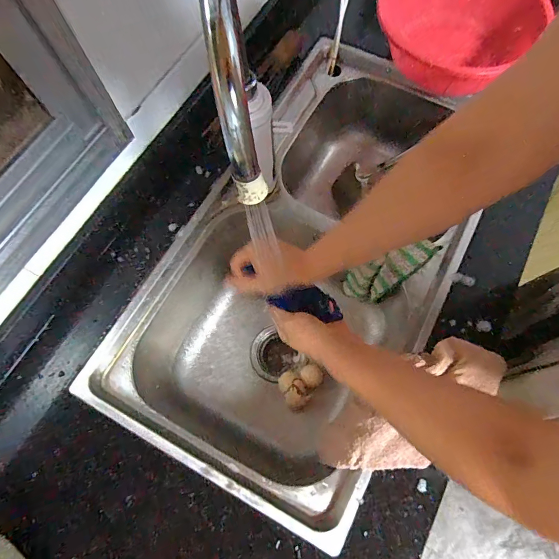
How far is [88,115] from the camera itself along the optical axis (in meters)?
0.476

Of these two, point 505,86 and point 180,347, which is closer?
point 505,86

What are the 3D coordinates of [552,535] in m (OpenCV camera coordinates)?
(0.191, 0.180, 0.246)

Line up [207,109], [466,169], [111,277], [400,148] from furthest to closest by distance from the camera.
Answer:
[400,148] → [207,109] → [111,277] → [466,169]

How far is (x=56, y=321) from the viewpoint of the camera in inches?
20.75

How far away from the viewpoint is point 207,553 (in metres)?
0.430

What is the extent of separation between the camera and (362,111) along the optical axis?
2.438 feet

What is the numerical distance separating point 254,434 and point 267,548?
7.91 inches

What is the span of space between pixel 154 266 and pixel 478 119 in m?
0.455

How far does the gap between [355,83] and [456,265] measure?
0.404 m

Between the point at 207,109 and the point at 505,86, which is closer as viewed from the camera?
the point at 505,86

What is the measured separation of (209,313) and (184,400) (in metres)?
0.160

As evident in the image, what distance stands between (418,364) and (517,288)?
0.168 metres

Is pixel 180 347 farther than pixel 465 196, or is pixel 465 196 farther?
pixel 180 347

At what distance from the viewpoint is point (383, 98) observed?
0.729 m

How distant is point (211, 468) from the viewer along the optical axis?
0.456 meters

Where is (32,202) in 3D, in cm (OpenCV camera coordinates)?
(-29.0, -9.0, 46.2)

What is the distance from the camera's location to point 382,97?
727 millimetres

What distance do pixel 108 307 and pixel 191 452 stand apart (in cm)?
23.5

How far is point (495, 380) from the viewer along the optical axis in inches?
17.59

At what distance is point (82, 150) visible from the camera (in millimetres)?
486

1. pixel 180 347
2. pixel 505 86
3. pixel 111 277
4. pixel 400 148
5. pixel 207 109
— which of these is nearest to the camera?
pixel 505 86

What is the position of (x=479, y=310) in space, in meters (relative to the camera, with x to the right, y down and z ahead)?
(0.277, 0.044, 0.497)
